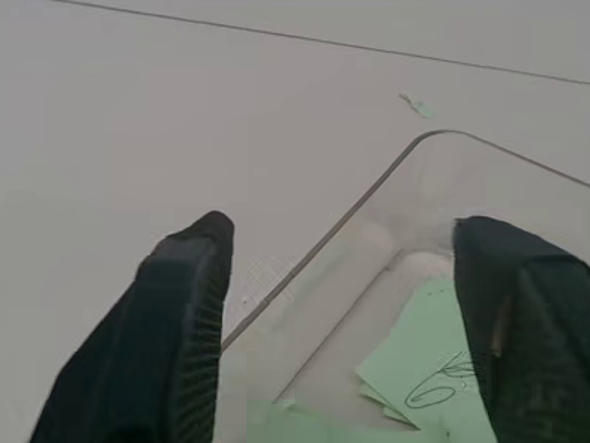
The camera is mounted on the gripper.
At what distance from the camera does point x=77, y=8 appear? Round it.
14 inches
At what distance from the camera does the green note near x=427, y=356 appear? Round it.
8 inches
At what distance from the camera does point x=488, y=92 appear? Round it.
12 inches
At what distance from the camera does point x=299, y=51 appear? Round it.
13 inches
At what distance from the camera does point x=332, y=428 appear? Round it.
7 inches
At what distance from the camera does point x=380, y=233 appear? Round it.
9 inches
